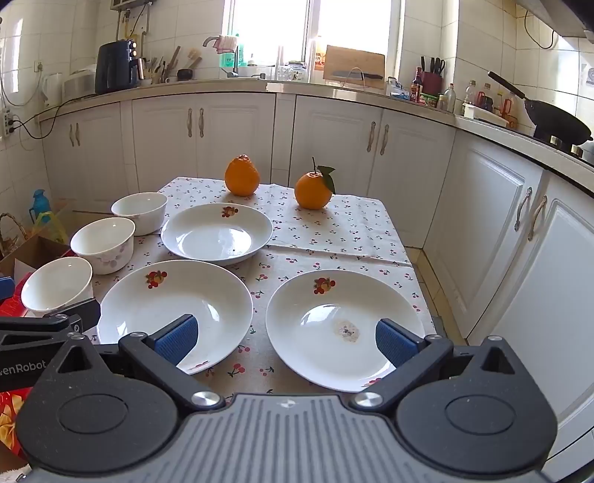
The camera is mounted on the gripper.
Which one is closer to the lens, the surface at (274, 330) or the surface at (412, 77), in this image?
The surface at (274, 330).
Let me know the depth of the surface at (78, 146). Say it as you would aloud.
One hundred twenty-two centimetres.
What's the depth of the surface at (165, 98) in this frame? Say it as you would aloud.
One hundred eight centimetres.
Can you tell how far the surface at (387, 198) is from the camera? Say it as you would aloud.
One hundred twenty-six centimetres.
